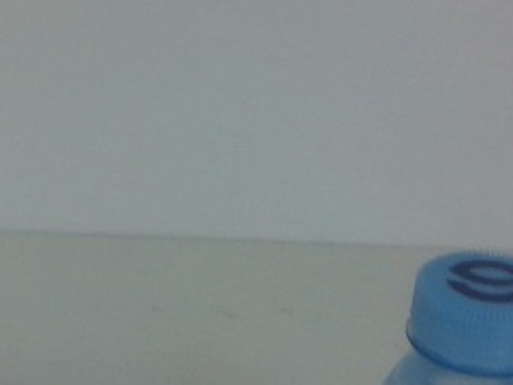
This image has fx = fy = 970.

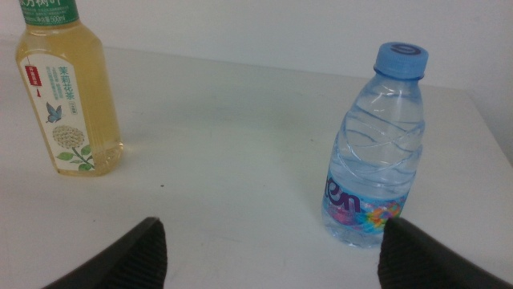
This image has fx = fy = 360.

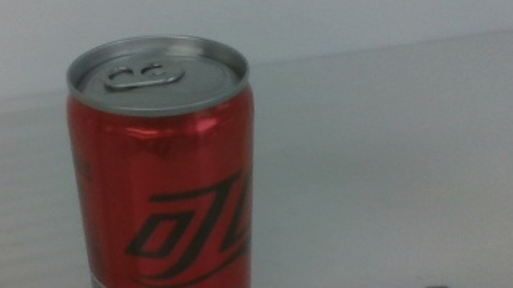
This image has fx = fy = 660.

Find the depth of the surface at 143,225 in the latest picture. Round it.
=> 18 cm
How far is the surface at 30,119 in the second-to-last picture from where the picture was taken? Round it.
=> 45 cm
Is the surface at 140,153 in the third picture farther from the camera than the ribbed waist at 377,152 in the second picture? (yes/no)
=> no
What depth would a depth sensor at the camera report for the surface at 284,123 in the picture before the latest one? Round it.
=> 47 cm
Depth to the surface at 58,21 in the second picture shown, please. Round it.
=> 28 cm
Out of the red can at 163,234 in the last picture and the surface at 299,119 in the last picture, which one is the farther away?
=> the surface at 299,119 in the last picture
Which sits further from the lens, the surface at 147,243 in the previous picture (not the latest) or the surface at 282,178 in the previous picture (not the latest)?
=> the surface at 282,178 in the previous picture (not the latest)
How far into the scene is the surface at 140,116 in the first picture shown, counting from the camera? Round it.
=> 59 cm
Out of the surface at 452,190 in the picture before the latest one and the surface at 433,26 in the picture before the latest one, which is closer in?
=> the surface at 452,190 in the picture before the latest one
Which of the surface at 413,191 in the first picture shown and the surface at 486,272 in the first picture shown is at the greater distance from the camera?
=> the surface at 413,191 in the first picture shown
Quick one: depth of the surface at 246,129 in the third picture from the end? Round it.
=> 59 cm
